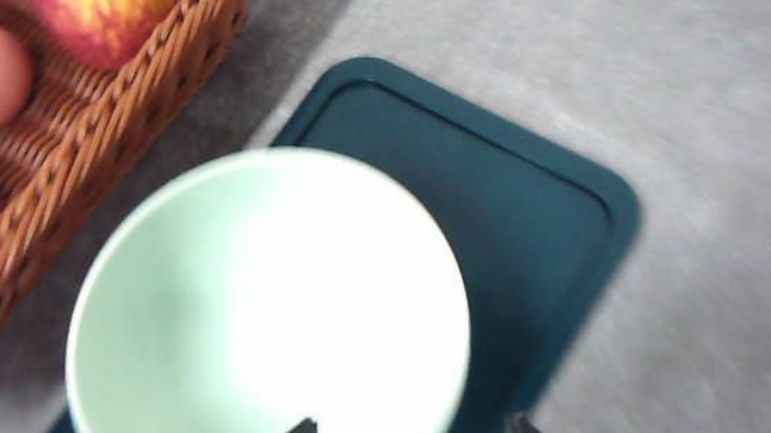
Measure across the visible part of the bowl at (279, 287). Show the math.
True size ≈ 13.3 cm
Edge pixels: (72, 323), (467, 360)
Size in the image = √((467 - 72)² + (360 - 323)²) = 397 px
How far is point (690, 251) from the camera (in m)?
0.265
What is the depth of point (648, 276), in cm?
26.3
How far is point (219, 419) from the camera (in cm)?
24.7
